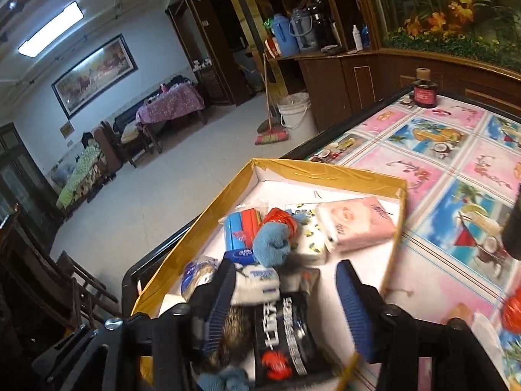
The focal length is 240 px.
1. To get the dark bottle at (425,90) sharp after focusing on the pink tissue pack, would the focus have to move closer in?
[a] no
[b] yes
[a] no
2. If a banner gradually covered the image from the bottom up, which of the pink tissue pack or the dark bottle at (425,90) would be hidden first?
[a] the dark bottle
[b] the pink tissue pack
[b] the pink tissue pack
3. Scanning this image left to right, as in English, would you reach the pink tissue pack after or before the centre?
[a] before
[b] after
[b] after
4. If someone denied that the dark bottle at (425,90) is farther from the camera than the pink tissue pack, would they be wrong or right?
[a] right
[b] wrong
[b] wrong
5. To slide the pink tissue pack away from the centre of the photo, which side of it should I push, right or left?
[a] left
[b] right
[a] left
